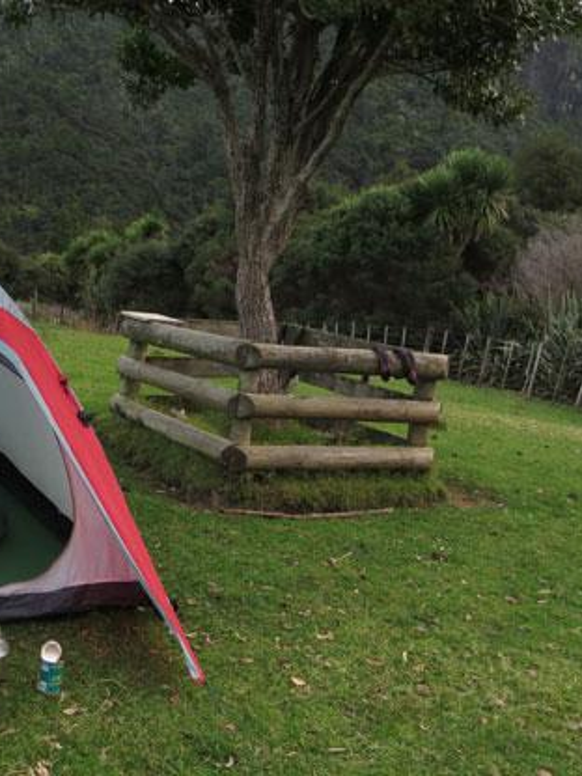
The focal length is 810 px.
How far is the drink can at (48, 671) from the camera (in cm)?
344.9
